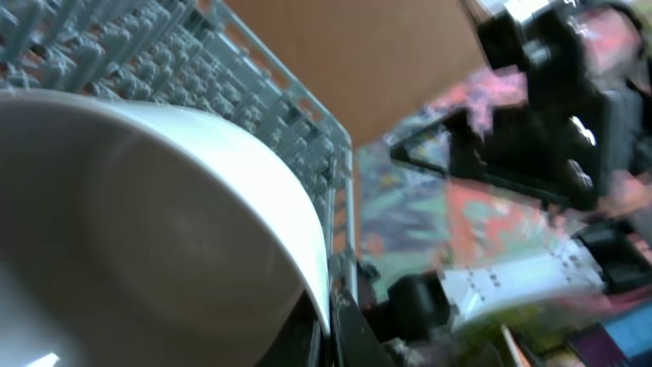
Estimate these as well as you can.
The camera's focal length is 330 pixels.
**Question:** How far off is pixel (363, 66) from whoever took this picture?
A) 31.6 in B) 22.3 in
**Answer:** A

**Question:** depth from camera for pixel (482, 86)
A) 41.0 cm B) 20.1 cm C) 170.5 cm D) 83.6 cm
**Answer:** D

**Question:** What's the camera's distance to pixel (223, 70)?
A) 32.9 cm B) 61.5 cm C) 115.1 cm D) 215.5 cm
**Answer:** B

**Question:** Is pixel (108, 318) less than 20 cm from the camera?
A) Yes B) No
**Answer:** A

